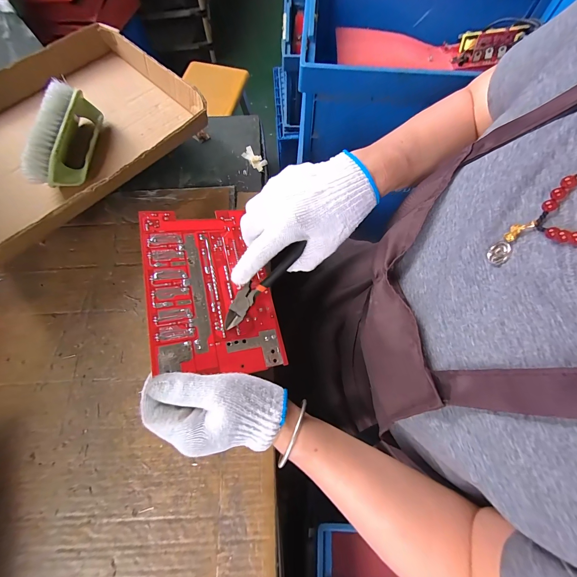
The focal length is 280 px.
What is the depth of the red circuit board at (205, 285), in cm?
30.7
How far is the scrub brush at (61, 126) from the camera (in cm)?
32.5
